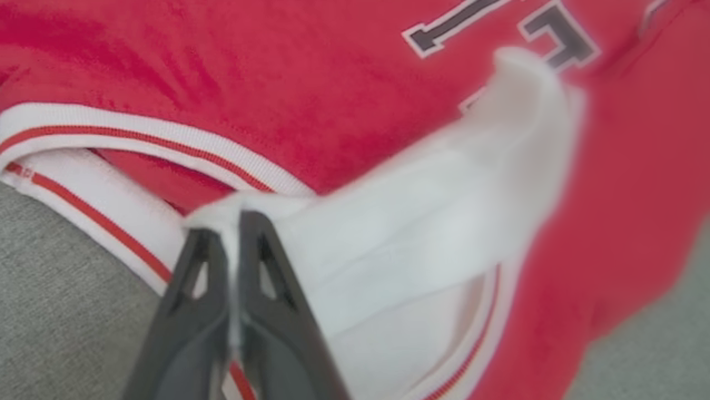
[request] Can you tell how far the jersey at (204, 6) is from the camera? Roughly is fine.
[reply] 7 inches
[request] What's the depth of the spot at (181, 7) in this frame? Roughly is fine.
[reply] 7 inches
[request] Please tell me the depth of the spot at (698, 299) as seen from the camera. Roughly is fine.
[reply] 8 inches
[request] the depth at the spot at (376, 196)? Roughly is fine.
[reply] 6 inches
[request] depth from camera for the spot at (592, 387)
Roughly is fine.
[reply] 8 inches
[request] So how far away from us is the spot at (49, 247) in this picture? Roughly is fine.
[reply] 6 inches
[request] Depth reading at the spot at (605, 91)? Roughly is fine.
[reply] 8 inches
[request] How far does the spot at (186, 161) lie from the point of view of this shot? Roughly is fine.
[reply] 7 inches
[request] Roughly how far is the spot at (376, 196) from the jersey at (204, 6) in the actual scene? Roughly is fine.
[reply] 4 inches
